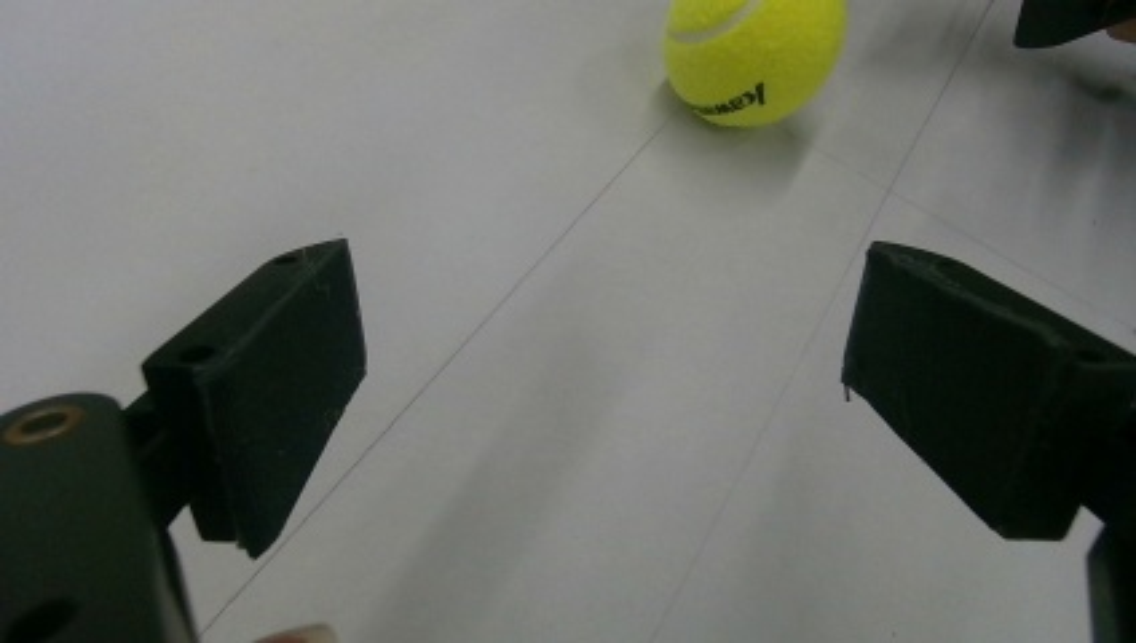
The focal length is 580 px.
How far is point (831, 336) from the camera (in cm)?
20.4
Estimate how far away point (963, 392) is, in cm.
7.5
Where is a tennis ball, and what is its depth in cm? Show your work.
Location: (751, 49)
Opposite edges: (665, 62), (834, 62)
Span in pixels = 834 - 665 = 169 px
Real span ≈ 6.0 cm
Depth = focal length × real span / span in pixels = 580 × 6.0 / 169 = 20.6 cm
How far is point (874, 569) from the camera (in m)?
0.167
